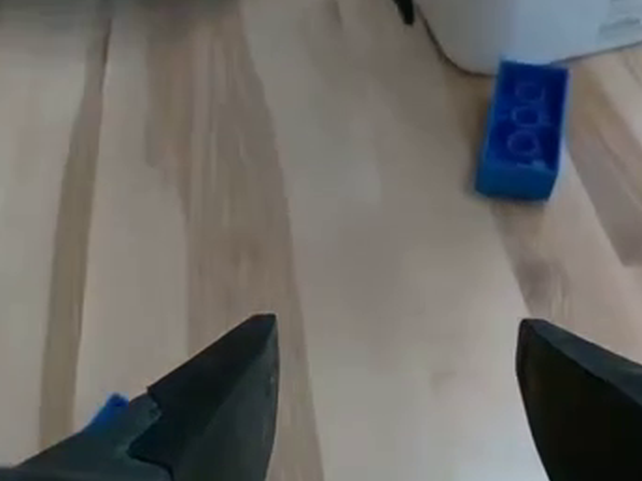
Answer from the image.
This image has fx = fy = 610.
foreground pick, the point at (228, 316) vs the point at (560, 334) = point at (560, 334)
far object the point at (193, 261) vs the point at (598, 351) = point at (193, 261)
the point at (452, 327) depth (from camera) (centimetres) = 23.2
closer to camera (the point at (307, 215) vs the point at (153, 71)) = point at (307, 215)
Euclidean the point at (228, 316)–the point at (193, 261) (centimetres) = 3.2
